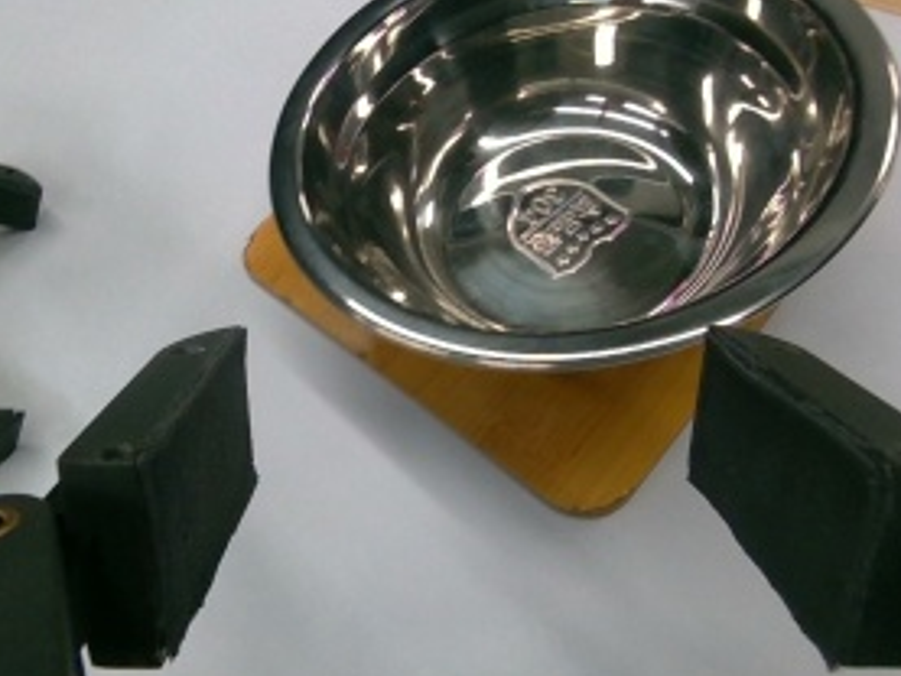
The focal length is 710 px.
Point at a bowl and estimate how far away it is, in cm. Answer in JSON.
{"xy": [587, 134], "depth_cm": 20.6}
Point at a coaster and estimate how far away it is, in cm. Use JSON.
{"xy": [577, 430], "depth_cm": 16.9}
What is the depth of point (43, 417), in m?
0.216
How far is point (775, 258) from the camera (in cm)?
12.9
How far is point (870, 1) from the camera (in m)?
0.247
